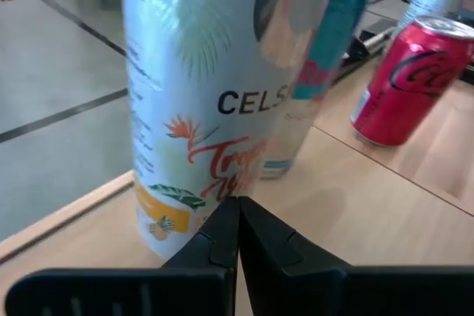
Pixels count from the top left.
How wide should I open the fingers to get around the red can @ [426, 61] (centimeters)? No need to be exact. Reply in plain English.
The physical width of the red can @ [426, 61] comes out to 6 cm.
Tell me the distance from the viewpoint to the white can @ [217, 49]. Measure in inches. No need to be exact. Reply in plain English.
The white can @ [217, 49] is at a depth of 3 in.
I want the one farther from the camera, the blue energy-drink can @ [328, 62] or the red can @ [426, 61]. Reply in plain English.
Of the blue energy-drink can @ [328, 62] and the red can @ [426, 61], the camera is farther from the red can.
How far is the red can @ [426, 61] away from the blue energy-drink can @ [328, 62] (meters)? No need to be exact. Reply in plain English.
A string stretched from the red can @ [426, 61] to the blue energy-drink can @ [328, 62] would measure 0.18 m.
